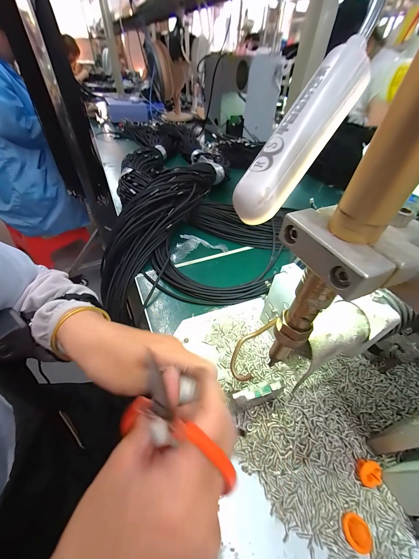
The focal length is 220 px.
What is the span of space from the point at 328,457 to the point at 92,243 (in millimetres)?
1364

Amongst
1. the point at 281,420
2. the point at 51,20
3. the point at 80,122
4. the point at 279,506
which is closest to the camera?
the point at 279,506

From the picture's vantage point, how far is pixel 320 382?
239 mm

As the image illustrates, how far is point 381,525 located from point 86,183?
1.30 m

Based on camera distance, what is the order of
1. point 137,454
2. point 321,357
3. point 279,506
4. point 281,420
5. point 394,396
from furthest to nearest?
point 394,396 → point 281,420 → point 279,506 → point 321,357 → point 137,454

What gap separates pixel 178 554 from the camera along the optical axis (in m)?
0.09

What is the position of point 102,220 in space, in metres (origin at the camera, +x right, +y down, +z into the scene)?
(-0.562, -0.310, 1.148)

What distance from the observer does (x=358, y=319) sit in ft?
0.49

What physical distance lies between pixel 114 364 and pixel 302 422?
0.18 metres

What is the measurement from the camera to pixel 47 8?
654mm

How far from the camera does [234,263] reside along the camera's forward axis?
407 mm

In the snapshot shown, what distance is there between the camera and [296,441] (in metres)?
0.20

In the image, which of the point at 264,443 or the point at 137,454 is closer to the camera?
the point at 137,454

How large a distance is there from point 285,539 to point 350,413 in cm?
11.8

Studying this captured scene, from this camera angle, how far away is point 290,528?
0.544 feet

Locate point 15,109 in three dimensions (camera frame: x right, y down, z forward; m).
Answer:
(-0.812, -0.712, 0.912)

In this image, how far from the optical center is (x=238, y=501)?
0.18m

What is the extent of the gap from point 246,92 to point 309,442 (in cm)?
107.2

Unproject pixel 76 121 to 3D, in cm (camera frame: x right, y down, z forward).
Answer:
(-54.4, -64.9, 89.4)

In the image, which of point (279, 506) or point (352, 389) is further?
point (352, 389)

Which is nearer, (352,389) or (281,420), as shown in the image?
(281,420)

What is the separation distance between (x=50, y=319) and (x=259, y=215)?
0.717ft

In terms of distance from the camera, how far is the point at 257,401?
0.22 meters
